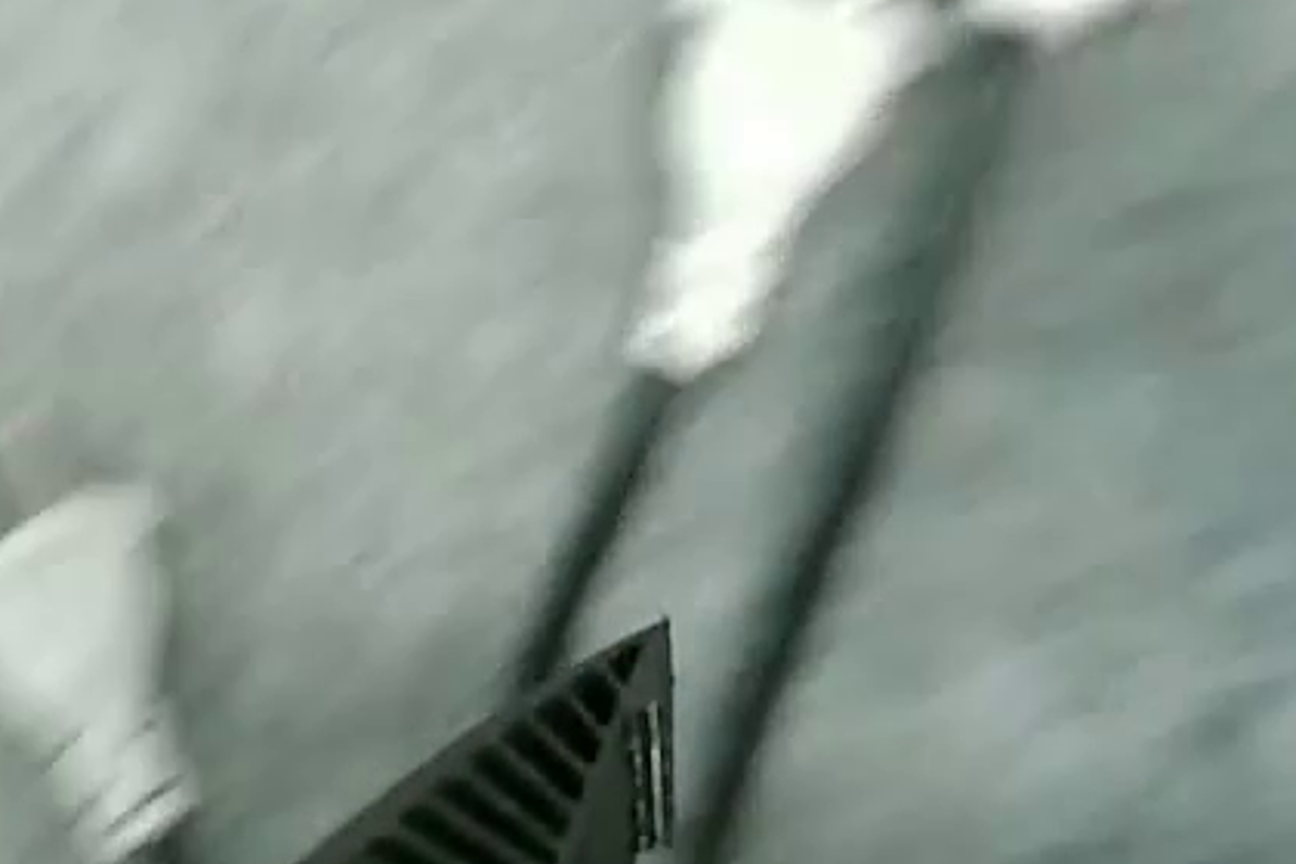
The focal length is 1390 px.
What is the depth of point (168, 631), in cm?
16.8
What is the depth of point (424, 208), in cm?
16.2
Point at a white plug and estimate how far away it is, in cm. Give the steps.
Location: (54, 618)
Edge pixels: (16, 528), (190, 775)
Size in pixels = √((190 - 16)² + (775 - 528)²) = 302 px
Physical size ≈ 3.8 cm
Depth = focal length · physical size / size in pixels = 1390 · 3.8 / 302 = 17.5 cm
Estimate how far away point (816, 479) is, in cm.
14.6
